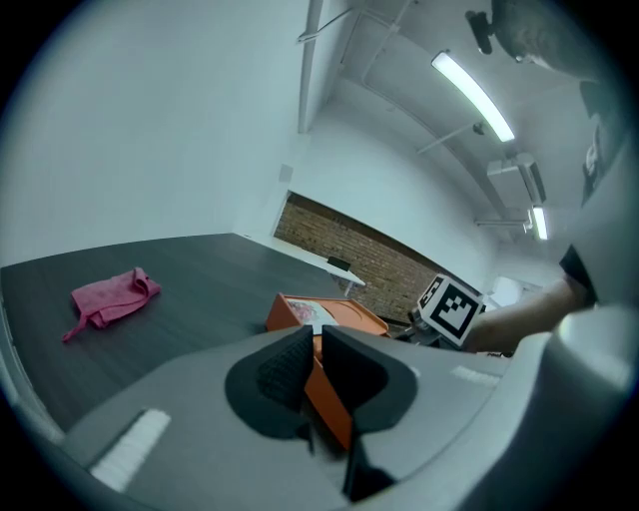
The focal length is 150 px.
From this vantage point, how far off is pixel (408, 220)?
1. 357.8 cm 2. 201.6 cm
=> 2. 201.6 cm
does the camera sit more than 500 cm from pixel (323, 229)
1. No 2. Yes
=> 1. No
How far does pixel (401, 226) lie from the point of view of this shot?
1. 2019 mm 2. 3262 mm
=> 1. 2019 mm
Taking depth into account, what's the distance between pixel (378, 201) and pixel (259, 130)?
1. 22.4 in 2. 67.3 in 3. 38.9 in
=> 2. 67.3 in
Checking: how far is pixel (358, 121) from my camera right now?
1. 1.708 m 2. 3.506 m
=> 1. 1.708 m
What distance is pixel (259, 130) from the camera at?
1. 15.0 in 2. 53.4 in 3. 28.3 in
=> 3. 28.3 in
